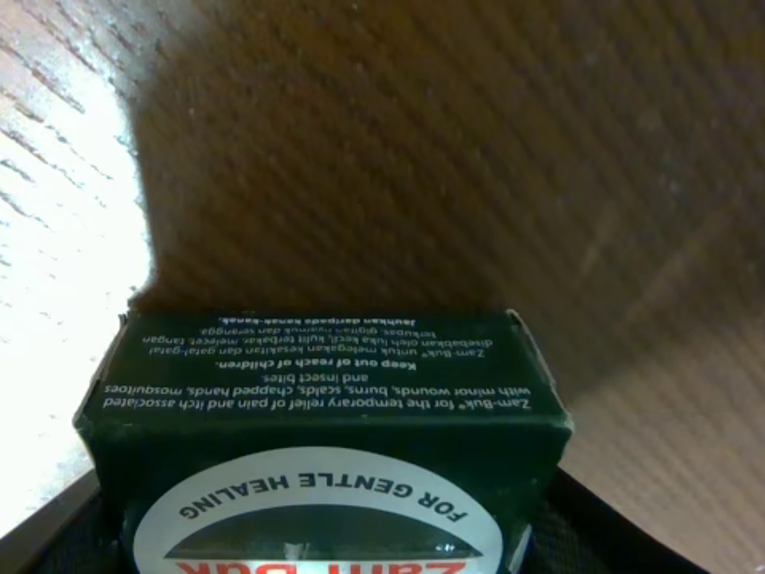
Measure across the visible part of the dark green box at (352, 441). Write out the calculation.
Physical size ≈ 6.1 cm
Endpoints: (83, 441), (568, 441)
Size in the image = 568 - 83 = 485 px
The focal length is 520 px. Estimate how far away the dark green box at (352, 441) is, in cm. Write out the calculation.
Distance from the camera = focal length · physical size / size in the image = 520 · 6.1 / 485 = 6.5 cm
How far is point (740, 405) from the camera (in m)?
0.10
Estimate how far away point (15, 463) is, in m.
0.11
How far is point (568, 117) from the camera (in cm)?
6.7
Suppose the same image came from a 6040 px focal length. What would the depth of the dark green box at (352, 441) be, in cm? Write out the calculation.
Distance from the camera = focal length · physical size / size in the image = 6040 · 6.1 / 485 = 76.0 cm
